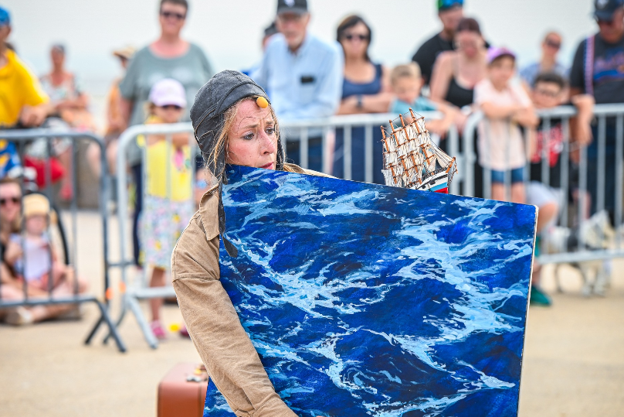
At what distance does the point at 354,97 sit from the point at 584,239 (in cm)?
228

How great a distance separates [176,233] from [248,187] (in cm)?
719

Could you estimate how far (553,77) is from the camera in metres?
13.0

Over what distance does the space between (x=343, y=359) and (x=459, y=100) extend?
29.8 feet

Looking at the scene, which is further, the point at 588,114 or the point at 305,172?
the point at 588,114

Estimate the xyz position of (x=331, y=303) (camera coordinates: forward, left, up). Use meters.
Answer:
(3.92, -0.05, -0.23)

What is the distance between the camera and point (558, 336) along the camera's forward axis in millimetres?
10601

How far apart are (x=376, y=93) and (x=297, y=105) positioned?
117 centimetres

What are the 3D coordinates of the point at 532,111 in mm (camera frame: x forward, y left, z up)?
(12253, -1688, 739)

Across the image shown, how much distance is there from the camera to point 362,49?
12.8 meters

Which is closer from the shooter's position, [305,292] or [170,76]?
[305,292]

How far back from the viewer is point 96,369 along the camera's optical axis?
9656 millimetres

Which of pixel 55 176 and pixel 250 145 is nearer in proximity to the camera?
pixel 250 145

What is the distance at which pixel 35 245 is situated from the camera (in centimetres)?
1207

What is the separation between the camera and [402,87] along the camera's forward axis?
38.6 feet

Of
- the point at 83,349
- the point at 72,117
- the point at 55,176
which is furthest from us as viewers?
the point at 72,117

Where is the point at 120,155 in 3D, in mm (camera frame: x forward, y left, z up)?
(10923, 1312, 359)

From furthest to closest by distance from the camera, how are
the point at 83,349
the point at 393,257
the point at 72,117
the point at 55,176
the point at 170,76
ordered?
1. the point at 72,117
2. the point at 55,176
3. the point at 170,76
4. the point at 83,349
5. the point at 393,257

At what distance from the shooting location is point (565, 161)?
13051 mm

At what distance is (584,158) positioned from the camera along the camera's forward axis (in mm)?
13357

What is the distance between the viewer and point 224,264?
4.05 m

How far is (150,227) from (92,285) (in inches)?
149

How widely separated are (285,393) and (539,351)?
242 inches
